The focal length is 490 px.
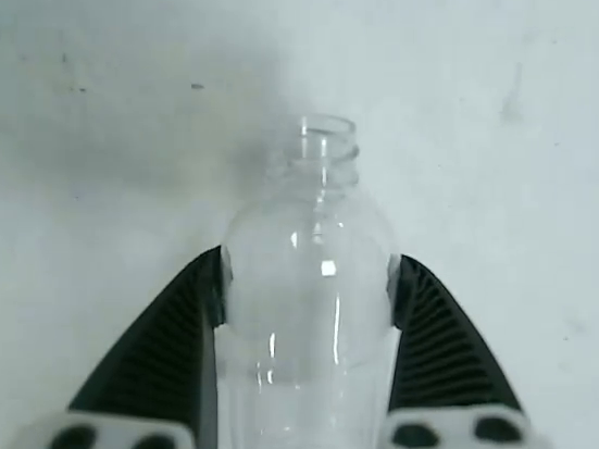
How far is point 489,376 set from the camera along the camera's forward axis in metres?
0.090

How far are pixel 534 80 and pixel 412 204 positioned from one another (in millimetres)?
50

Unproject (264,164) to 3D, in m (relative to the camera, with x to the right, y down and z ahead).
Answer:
(-0.011, -0.018, 0.150)

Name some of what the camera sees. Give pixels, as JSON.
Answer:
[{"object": "clear bottle", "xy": [308, 285]}]

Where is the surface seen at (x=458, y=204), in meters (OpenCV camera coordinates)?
(0.051, -0.006, 0.156)

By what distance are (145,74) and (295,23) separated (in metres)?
0.045

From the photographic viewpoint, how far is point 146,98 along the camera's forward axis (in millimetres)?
145

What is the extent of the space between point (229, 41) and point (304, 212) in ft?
0.173

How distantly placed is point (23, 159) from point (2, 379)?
0.091 meters

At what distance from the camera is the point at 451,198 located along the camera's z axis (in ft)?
0.508

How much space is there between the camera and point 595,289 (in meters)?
0.168

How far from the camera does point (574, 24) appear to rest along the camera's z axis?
0.432 feet

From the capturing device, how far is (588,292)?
0.552 ft

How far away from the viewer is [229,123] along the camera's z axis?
146mm

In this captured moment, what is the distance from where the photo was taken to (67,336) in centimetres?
18.0
